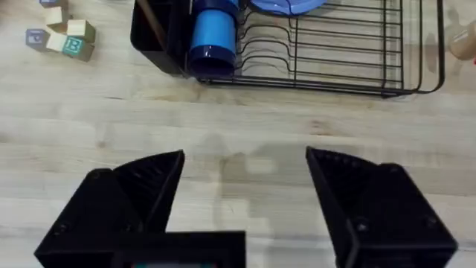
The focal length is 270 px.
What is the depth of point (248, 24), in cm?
50.9
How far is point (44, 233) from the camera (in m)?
0.449
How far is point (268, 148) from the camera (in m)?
0.476
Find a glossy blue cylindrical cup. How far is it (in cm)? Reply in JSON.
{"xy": [212, 53], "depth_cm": 40.0}
